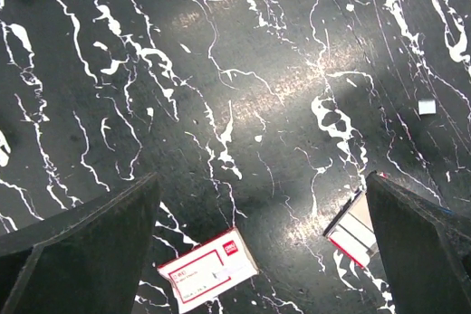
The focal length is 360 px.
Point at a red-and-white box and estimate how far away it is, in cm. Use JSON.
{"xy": [221, 263], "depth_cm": 27.3}
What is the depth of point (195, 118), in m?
0.290
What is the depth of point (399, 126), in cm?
29.9
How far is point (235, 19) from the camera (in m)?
0.296
